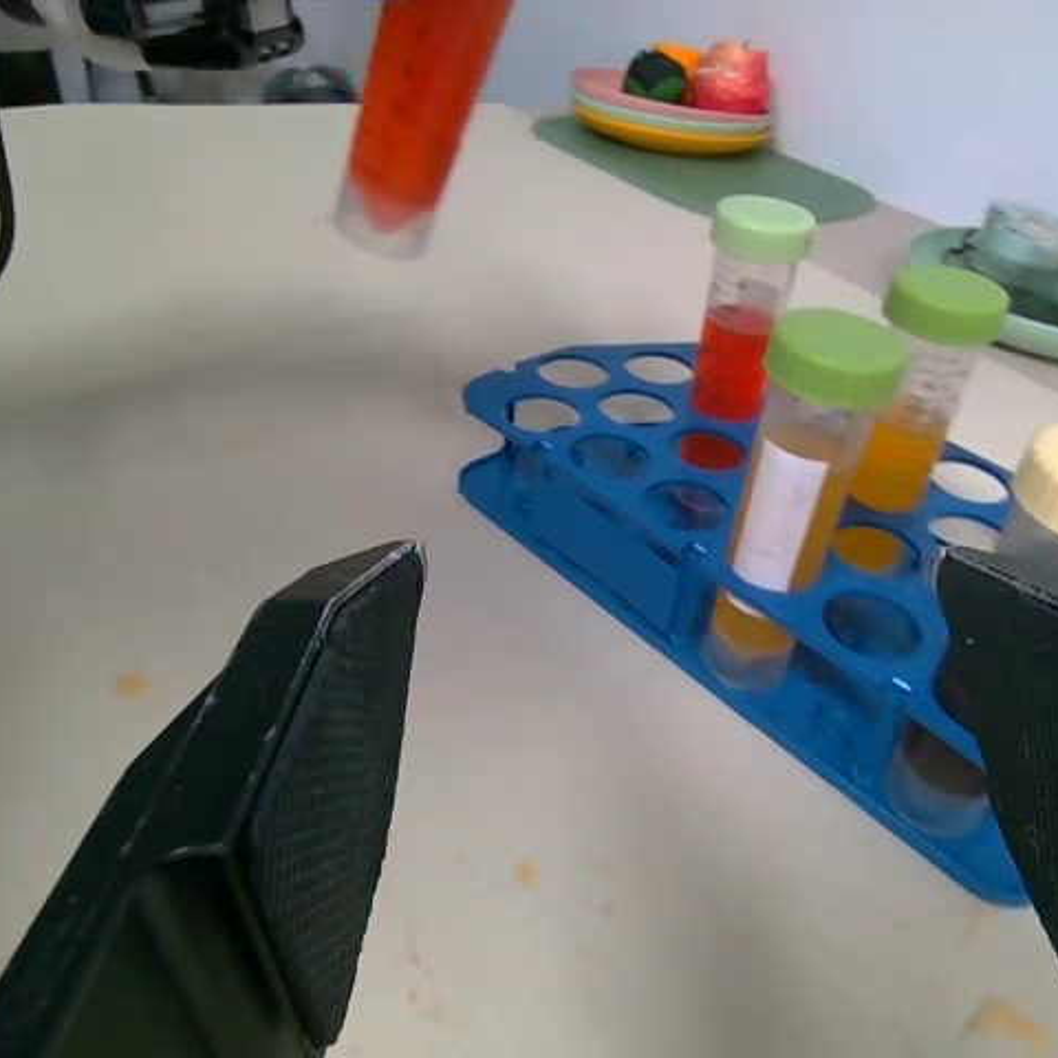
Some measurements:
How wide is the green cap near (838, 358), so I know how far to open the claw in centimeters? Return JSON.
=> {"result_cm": 3.3}
